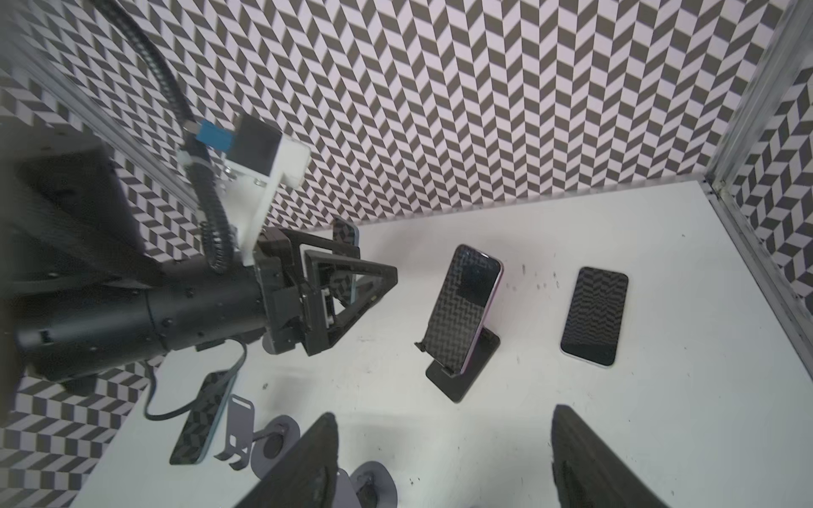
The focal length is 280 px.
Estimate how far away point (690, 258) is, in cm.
44.6
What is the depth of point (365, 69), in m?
0.448
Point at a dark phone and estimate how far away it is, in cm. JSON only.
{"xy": [599, 293], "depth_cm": 44.4}
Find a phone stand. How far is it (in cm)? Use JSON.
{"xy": [453, 385], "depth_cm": 42.4}
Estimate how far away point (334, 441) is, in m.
0.086
